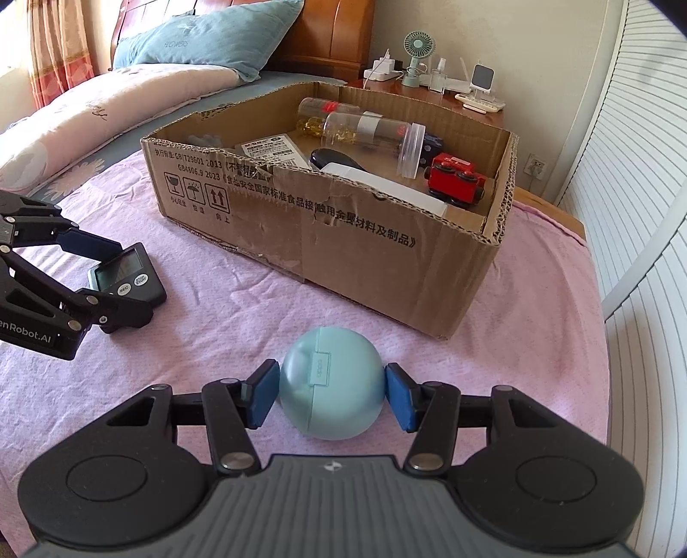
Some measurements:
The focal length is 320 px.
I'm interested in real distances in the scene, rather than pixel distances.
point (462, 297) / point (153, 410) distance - 13.7 cm
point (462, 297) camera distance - 14.7 cm
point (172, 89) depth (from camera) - 63.6 cm
